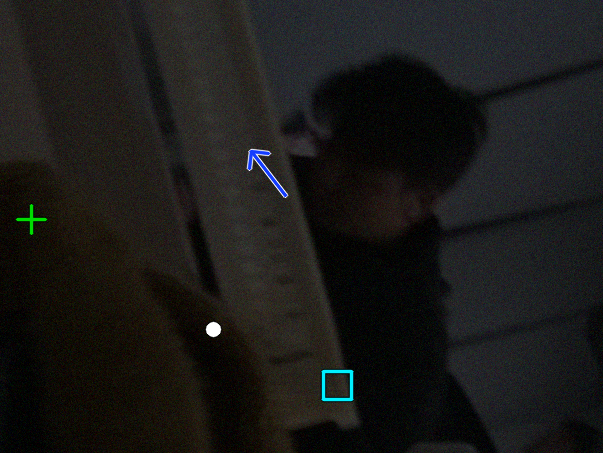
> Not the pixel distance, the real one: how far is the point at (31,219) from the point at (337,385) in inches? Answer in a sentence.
It's about 11.9 inches.
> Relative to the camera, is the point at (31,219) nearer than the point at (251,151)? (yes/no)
Yes
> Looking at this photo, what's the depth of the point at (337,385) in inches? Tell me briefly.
Roughly 15.0 inches.
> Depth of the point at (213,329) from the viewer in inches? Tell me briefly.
Depth: 3.9 inches.
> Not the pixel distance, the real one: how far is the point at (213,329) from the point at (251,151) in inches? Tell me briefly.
About 11.1 inches apart.
